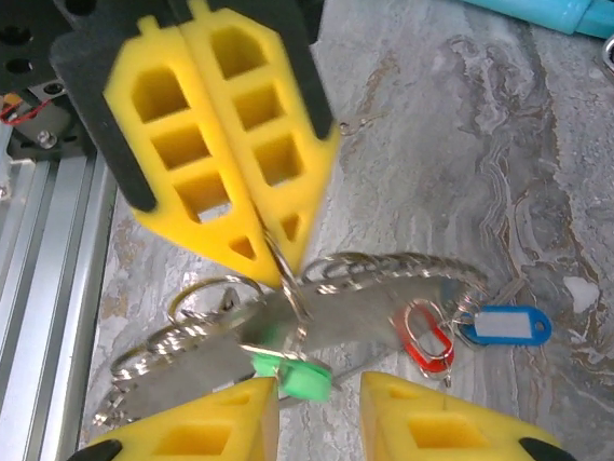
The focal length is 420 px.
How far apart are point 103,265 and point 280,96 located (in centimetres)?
23.8

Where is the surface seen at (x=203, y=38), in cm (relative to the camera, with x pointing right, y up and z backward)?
(-2.2, 4.0, -8.8)

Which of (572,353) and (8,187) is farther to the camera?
(8,187)

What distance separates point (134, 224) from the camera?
0.30 m

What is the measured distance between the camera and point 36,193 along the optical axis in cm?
31.9

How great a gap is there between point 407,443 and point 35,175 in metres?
0.36

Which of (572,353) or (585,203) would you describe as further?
(585,203)

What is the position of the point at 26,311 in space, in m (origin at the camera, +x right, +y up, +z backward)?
(-0.183, -0.053, -0.275)

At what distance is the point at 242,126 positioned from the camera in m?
0.10

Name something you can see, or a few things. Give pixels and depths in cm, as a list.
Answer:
- green key [303,381]: 11.0 cm

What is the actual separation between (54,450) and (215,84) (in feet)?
0.79

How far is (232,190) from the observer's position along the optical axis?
3.72 inches

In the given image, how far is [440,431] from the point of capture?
0.235ft

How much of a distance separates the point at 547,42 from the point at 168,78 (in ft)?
1.14

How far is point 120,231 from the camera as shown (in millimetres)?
294

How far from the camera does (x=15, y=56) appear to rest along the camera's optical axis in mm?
103

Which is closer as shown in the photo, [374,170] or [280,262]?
[280,262]

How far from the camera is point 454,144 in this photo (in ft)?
0.97
